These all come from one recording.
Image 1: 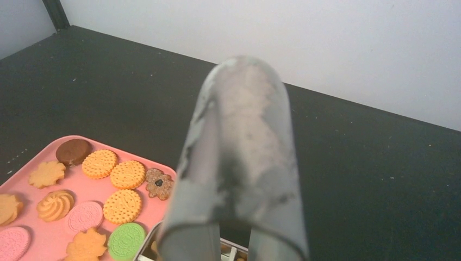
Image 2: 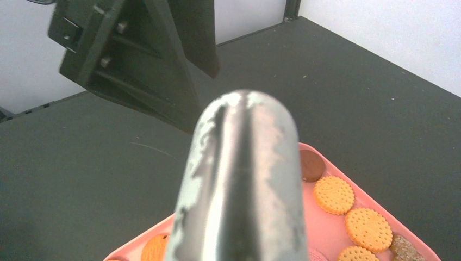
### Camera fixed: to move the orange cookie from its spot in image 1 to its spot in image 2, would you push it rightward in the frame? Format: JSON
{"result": "yes"}

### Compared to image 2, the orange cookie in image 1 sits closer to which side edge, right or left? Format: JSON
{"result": "left"}

